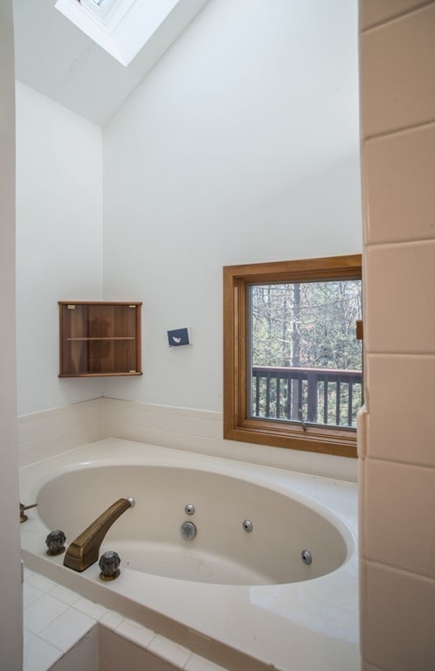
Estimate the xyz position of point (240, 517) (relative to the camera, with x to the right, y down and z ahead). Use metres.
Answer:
(0.12, 0.97, 1.80)

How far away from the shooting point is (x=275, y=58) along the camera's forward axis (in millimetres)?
1863

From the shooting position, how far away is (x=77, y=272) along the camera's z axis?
225cm

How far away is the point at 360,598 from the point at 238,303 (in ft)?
5.41

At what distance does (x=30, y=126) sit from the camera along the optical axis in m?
1.96

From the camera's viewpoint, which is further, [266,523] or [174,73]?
[174,73]

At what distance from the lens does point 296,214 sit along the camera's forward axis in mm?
1818

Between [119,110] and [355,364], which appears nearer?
[355,364]

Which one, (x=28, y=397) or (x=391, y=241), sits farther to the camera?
(x=28, y=397)

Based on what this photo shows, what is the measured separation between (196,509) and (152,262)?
5.03 feet

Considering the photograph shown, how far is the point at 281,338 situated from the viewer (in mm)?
2037

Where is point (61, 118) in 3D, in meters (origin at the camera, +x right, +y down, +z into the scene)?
(-0.98, -1.37, 2.14)

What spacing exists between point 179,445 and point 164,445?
117 millimetres

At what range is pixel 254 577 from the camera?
1689 millimetres

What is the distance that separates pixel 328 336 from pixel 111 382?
151 cm

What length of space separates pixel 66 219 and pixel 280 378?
1682 millimetres

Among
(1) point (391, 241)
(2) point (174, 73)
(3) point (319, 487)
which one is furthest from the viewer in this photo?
(2) point (174, 73)

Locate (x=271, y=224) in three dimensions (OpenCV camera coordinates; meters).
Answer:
(0.30, -0.62, 1.89)

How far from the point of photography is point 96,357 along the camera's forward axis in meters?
2.33

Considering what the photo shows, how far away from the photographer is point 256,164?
1.92 metres

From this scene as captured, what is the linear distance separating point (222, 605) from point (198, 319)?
1.42 meters

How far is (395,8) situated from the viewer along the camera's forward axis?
422 millimetres

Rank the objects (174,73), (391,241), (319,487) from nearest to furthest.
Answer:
1. (391,241)
2. (319,487)
3. (174,73)
